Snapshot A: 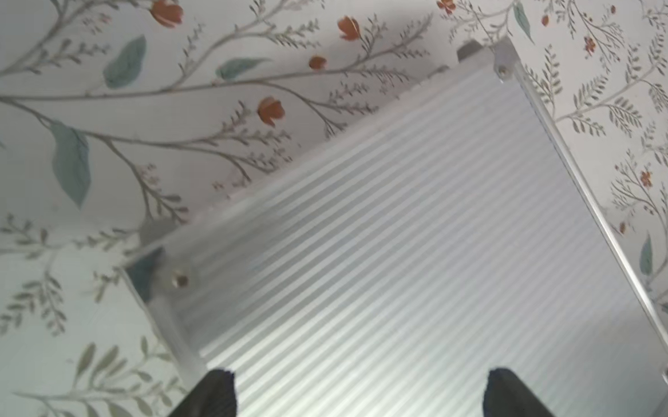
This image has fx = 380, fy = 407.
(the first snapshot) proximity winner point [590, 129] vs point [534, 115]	point [534, 115]
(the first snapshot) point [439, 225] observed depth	7 in
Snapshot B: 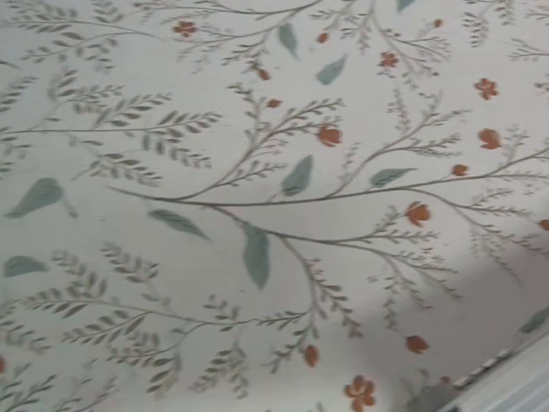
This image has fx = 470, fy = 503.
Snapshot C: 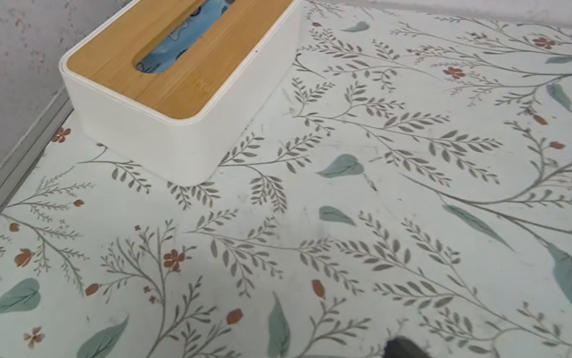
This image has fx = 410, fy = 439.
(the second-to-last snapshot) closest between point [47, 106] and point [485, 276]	point [485, 276]
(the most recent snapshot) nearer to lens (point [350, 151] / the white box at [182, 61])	the white box at [182, 61]
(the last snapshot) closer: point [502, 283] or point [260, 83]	point [502, 283]
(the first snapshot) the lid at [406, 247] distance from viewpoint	7 in
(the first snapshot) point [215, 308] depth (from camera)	6 in
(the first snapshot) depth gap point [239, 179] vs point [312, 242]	2 in
